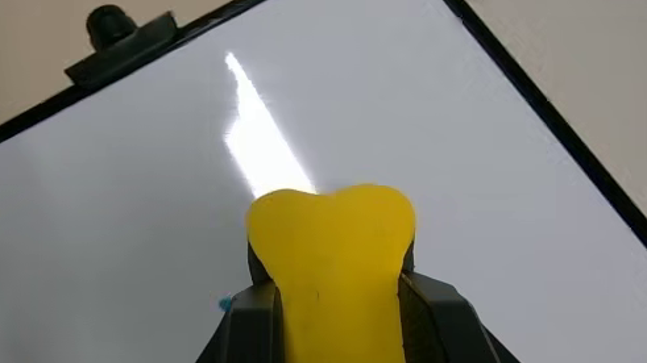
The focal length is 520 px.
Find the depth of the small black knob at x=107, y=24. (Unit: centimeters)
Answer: approx. 14.0 cm
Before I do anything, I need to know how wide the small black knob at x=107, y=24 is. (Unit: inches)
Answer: approx. 0.5 in
